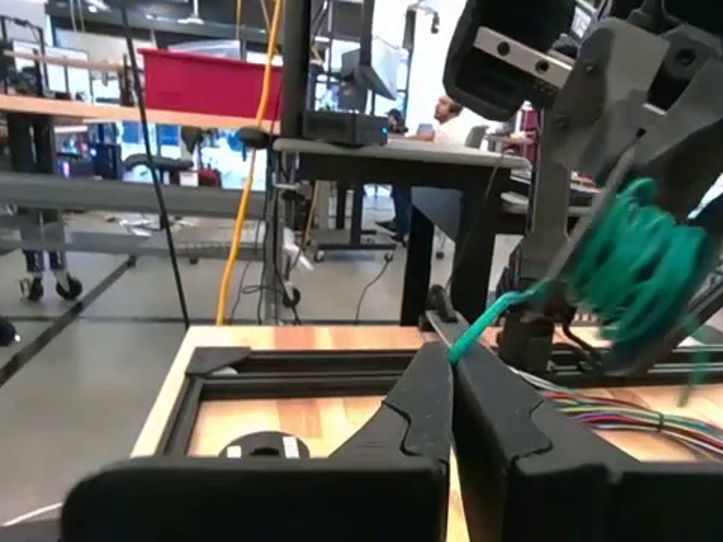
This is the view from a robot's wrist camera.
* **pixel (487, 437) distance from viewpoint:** 6.9 centimetres
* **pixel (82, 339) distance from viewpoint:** 224.6 centimetres
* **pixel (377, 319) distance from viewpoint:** 253.2 centimetres
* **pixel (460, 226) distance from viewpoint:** 90.5 centimetres
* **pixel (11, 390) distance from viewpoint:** 182.9 centimetres
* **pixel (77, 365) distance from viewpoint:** 202.8 centimetres
